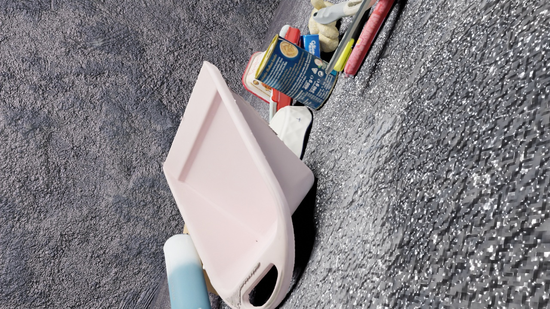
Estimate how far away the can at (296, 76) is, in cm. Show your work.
Edges: (264, 55), (332, 91)
True size ≈ 12.0 cm
Size in the image = √((332 − 264)² + (91 − 55)²) = 77 px
Focal length ≈ 390 px
Distance = focal length × true size ÷ size in the image = 390 × 12.0 ÷ 77 = 60.8 cm
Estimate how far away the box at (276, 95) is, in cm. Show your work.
Edges: (285, 24), (274, 115)
True size ≈ 17.0 cm
Size in the image = √((285 − 274)² + (115 − 24)²) = 92 px
Distance = focal length × true size ÷ size in the image = 390 × 17.0 ÷ 92 = 72.1 cm
